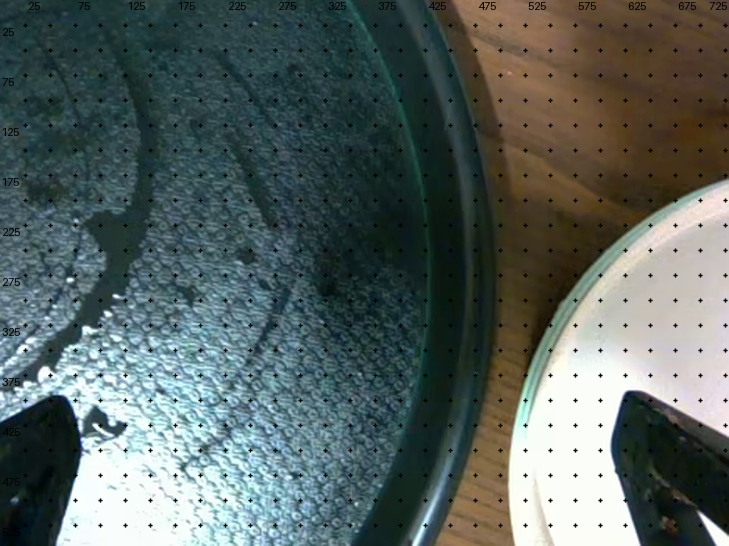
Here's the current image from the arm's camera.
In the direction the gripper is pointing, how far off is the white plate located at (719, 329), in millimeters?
About 78 millimeters
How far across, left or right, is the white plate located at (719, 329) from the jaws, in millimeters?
Right 125 millimeters
